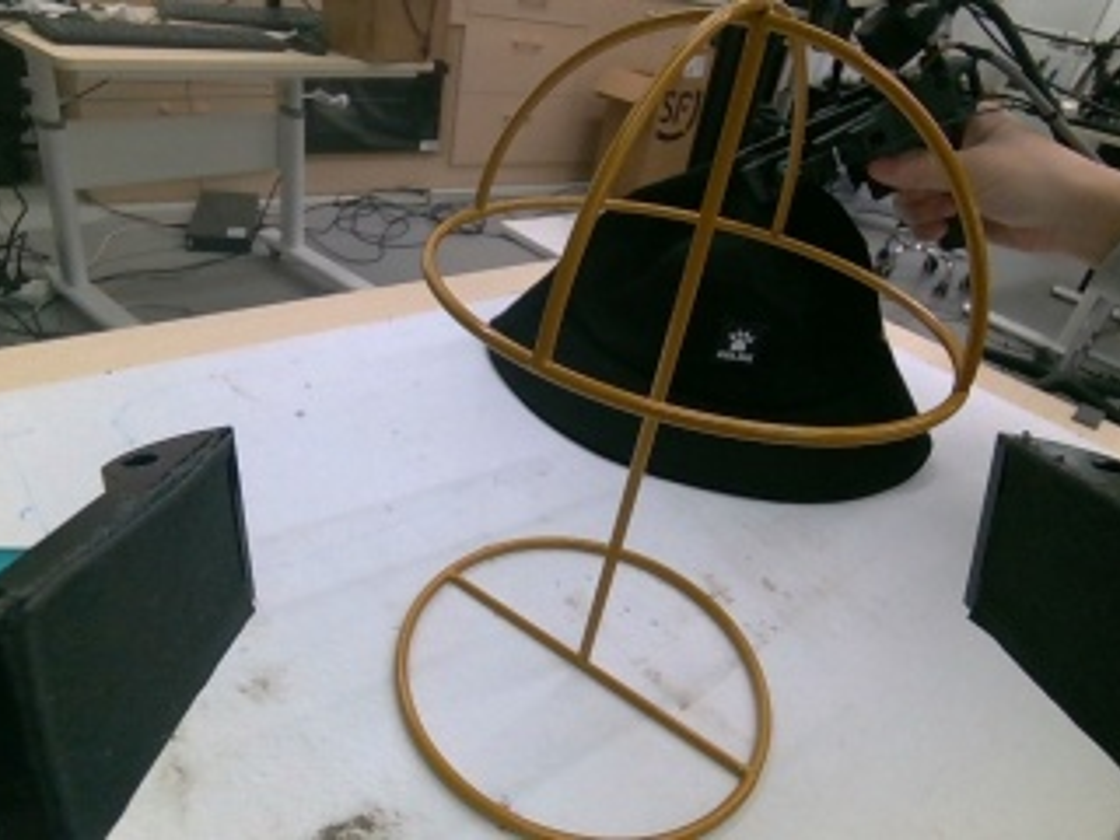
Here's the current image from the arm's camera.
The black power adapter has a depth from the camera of 232.4cm.
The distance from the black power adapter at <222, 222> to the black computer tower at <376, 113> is 87.4cm.
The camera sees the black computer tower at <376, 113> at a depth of 289.1cm.
